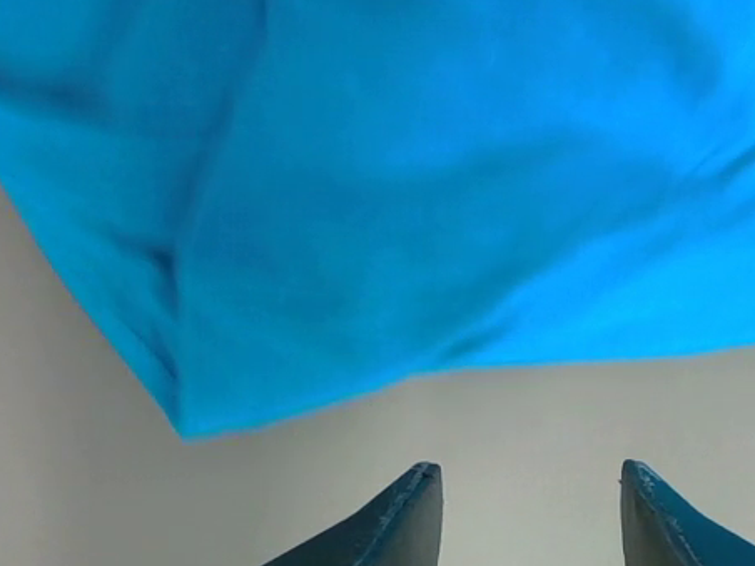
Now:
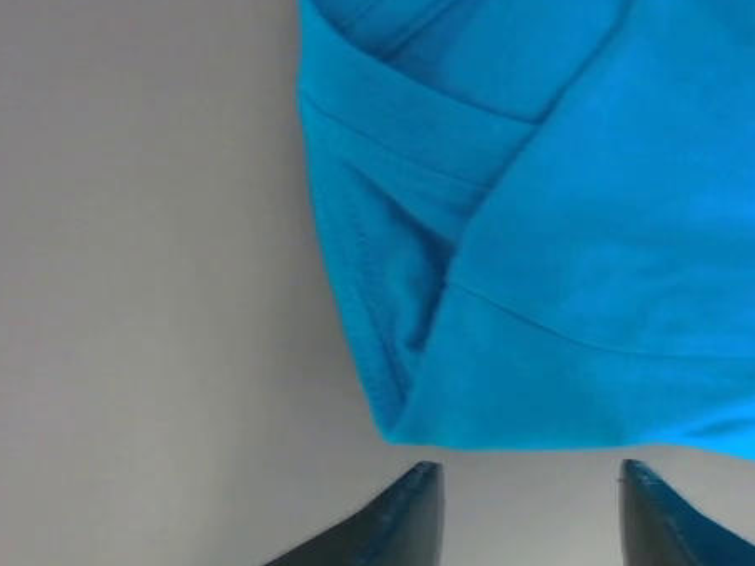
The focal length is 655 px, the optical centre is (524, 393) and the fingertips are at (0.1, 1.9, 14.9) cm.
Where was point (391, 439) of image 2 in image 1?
[186, 436]
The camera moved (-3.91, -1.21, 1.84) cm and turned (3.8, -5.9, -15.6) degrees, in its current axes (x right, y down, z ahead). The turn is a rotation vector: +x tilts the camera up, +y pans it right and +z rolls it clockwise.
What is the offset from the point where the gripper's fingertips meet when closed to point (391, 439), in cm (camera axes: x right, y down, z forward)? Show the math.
In image 1: (186, 436)
Lens distortion: small
Without the rotation = (186, 436) rotated by (-3.8, 5.9, 15.6) degrees = (261, 397)
Disparity in x = 261 − 391 = -130 px
Pixels from centre = 261 − 524 = -263 px
Depth = (focal length × move right − pixels from centre × move ahead) ÷ disparity = (655 × (-3.91) − (-263) × 1.84) ÷ (-130) = (-2561.05 − (-483.92)) ÷ (-130) = -2077.13 ÷ (-130) = 16.0 cm
Right of the camera = (x − centre x) × depth ÷ focal length = (391 − 524) × 16.0 ÷ 655 = -3.2 cm
Down from the camera = (y − centre y) × depth ÷ focal length = (439 − 393) × 16.0 ÷ 655 = 1.1 cm
From the fingertips = (right, down, depth) − fingertips = (-3.2, 1.1, 16.0) − (0.1, 1.9, 14.9) = (-3.3, -0.8, 1.1) cm
Between the fingers? maybe
